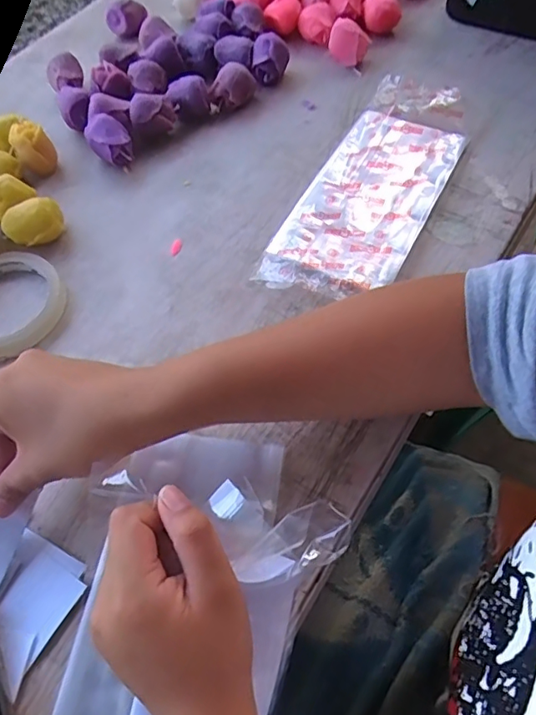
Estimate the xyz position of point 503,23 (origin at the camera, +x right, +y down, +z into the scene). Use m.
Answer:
(0.251, -0.356, 0.556)

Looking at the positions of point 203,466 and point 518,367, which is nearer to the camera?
point 518,367

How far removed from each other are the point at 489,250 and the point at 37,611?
407mm

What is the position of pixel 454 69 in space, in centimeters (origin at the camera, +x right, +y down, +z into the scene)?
(18.8, -28.9, 52.4)

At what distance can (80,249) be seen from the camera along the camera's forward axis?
1.447 ft

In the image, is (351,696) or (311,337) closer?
(311,337)

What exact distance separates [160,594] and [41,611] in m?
0.113

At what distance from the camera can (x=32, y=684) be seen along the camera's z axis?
286 mm

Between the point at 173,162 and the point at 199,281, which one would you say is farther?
the point at 173,162

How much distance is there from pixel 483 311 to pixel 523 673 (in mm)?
179

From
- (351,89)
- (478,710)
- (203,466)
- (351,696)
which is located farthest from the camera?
(351,89)

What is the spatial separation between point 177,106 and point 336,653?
1.645 ft

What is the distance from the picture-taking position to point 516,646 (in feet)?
0.852

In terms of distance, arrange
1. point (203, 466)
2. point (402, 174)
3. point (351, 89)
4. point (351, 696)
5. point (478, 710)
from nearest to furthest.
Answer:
point (478, 710) → point (203, 466) → point (351, 696) → point (402, 174) → point (351, 89)

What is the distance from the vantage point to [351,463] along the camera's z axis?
0.342 m

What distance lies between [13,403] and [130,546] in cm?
9.6

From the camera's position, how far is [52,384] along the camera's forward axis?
0.881 ft

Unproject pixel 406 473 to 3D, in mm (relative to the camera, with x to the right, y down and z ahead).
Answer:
(138, 115, 519)

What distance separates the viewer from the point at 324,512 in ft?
1.071

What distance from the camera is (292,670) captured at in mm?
406

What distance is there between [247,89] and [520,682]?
50.8cm

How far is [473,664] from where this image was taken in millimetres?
280

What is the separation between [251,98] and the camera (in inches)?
20.22
